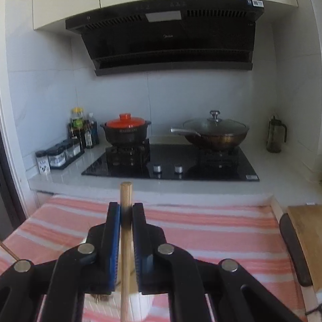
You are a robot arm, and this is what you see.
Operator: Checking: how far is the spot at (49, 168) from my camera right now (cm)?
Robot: 86.1 cm
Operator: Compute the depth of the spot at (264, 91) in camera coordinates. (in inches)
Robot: 41.5 in
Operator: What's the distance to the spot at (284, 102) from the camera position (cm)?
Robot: 95.8 cm
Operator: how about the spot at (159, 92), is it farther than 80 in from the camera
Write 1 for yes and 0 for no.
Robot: 0
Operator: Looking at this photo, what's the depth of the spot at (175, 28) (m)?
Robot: 0.840 m
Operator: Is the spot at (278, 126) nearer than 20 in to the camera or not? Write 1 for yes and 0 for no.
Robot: 0
